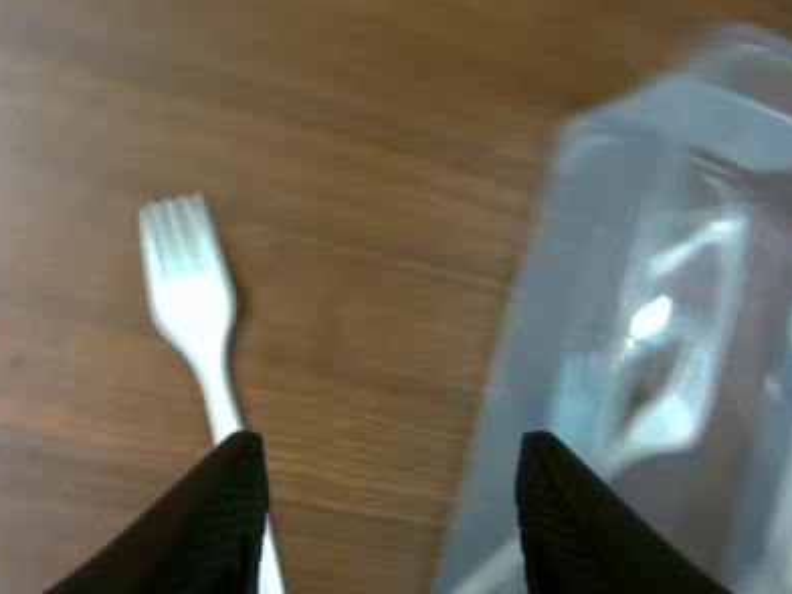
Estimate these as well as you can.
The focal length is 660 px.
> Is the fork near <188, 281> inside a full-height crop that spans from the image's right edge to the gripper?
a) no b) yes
a) no
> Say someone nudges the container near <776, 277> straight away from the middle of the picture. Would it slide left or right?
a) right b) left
a) right
